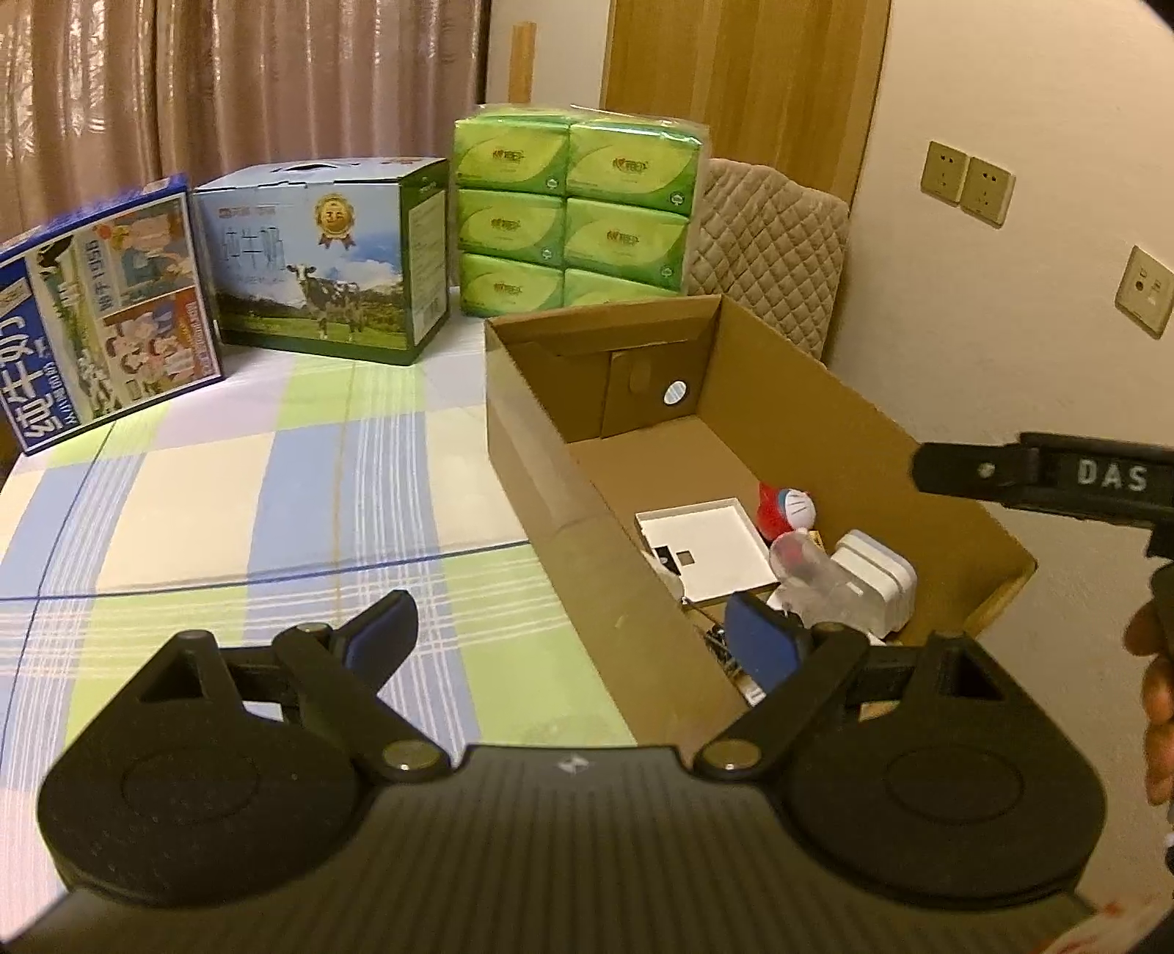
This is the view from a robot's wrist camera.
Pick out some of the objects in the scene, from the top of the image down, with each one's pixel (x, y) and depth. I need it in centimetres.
1. wooden door: [789, 86], 63.7 cm
2. green tissue pack: [501, 148], 49.9 cm
3. green tissue pack: [651, 164], 46.9 cm
4. wall power socket: [945, 167], 60.5 cm
5. wall power socket: [987, 188], 54.6 cm
6. green tissue pack: [523, 227], 55.1 cm
7. quilted beige chair: [774, 244], 74.8 cm
8. green tissue pack: [644, 246], 52.3 cm
9. green tissue pack: [491, 287], 60.8 cm
10. green tissue pack: [581, 288], 57.4 cm
11. brown cardboard box: [599, 417], 46.4 cm
12. red and white toy: [779, 512], 37.1 cm
13. white square plastic tray: [717, 552], 38.6 cm
14. white plastic container: [885, 570], 29.4 cm
15. clear plastic cup: [814, 587], 33.4 cm

